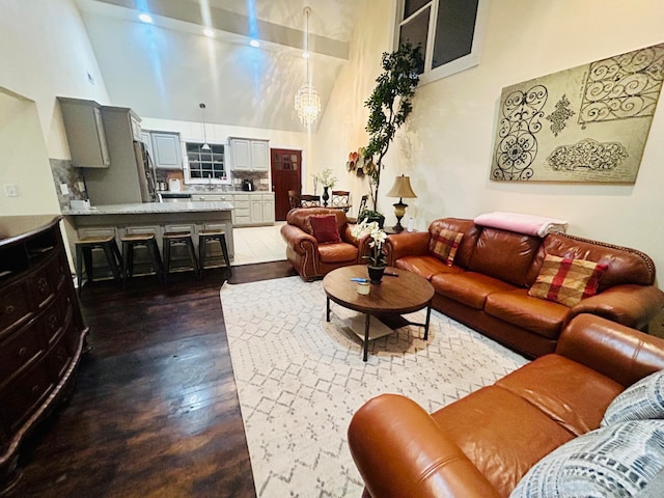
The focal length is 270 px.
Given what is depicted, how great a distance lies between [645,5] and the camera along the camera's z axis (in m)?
2.00

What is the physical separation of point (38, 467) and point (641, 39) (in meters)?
4.59

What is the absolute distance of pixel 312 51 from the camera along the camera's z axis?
532cm

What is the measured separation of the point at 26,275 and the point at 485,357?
3.00 metres

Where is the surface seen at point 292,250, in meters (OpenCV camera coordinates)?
(-0.55, 0.02, 3.80)

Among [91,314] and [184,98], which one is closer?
[91,314]

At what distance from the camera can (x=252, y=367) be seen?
203 centimetres

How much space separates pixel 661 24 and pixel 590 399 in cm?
266

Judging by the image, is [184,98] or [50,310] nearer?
[50,310]

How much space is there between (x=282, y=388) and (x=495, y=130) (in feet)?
11.0

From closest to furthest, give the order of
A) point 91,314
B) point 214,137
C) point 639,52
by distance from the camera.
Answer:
point 639,52 → point 91,314 → point 214,137

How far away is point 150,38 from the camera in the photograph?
4.86 metres

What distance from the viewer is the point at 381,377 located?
1.97m

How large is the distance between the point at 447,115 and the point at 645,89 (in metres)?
1.84

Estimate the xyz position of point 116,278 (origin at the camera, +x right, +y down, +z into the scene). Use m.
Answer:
(-2.61, 0.36, 3.32)

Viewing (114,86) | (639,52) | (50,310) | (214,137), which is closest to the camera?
(50,310)

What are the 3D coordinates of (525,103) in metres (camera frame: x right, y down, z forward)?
(1.94, -1.46, 2.75)

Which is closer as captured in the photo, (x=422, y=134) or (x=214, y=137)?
(x=422, y=134)

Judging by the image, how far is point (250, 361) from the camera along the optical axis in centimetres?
209

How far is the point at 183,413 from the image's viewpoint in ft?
5.39

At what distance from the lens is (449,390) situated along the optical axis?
185cm

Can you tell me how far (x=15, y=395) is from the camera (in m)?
1.30

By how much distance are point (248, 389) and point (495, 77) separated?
12.6ft
